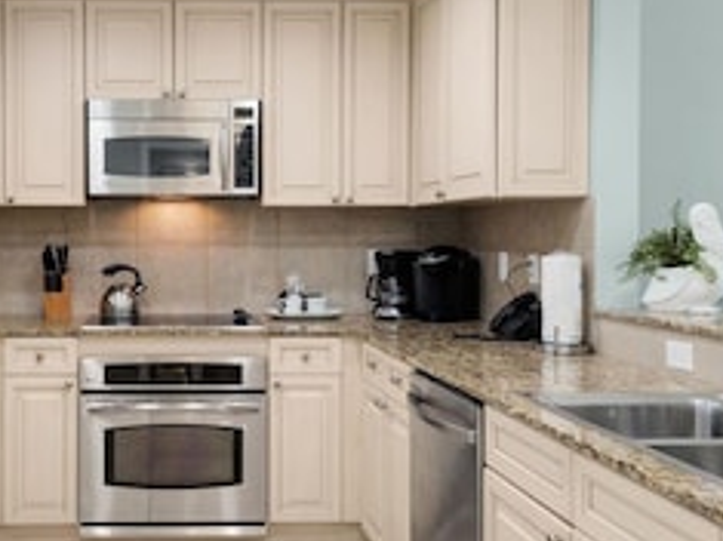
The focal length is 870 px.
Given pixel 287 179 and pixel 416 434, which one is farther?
pixel 287 179

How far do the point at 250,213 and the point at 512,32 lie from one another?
5.31 feet

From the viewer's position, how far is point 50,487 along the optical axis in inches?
136

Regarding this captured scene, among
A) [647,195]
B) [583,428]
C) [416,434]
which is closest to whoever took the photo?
[583,428]

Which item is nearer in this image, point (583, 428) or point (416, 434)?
point (583, 428)

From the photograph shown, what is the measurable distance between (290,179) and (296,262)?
1.67 feet

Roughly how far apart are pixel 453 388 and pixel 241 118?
1.85m

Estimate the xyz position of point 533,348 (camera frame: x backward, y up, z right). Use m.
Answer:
(-3.26, -0.27, 0.57)

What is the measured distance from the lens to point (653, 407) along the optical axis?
237cm

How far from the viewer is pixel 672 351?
2.81 meters

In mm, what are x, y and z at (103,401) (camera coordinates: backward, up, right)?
(-3487, -541, -1074)

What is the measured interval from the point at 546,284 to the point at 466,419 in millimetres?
904

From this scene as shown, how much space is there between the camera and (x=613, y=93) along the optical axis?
321cm

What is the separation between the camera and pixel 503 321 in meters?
3.52

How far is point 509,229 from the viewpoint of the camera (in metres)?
4.01

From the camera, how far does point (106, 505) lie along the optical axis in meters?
3.49

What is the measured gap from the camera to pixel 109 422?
3491 mm

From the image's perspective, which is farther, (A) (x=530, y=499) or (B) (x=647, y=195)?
(B) (x=647, y=195)

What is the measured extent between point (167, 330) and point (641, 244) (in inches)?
70.0

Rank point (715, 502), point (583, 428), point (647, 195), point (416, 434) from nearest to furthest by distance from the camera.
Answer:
1. point (715, 502)
2. point (583, 428)
3. point (416, 434)
4. point (647, 195)

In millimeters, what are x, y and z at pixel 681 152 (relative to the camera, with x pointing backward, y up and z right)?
(-3589, 452, 1156)

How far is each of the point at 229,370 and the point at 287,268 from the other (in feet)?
2.82

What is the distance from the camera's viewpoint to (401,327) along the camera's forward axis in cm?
396
